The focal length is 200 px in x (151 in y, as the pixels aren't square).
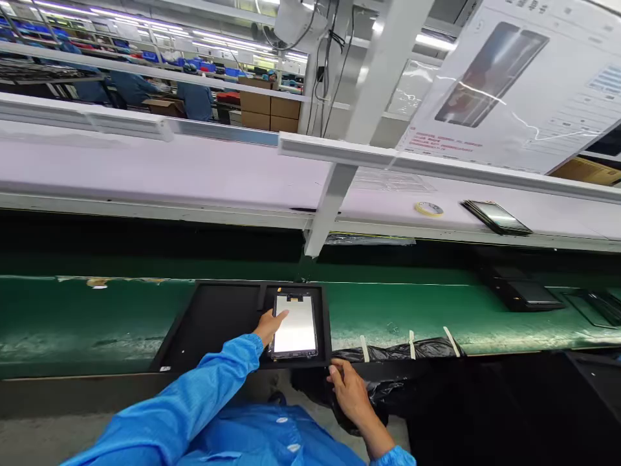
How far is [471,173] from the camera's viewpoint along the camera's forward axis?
309mm

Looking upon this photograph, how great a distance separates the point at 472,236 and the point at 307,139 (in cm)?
60.5

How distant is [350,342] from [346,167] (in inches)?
29.93

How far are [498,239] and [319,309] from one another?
64.0cm

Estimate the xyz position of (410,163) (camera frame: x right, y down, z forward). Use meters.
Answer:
(0.150, -0.138, 0.291)

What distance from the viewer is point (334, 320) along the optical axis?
76.4 cm

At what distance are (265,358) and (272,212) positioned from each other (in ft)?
1.558

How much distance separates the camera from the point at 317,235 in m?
0.514

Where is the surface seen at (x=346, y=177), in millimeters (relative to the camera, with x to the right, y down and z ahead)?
(65, -132, 354)

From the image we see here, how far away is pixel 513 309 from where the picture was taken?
913 millimetres

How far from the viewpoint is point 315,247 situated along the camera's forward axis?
555 mm

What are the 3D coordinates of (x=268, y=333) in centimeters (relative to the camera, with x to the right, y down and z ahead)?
(-10.2, 32.9, 51.2)

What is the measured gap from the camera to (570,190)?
339 millimetres

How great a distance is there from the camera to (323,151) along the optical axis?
27.5 cm

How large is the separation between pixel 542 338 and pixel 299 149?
55.89 inches

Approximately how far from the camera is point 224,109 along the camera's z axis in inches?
223.96

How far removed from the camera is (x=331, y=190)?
382 millimetres

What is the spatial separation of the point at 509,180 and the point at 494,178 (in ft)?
0.095
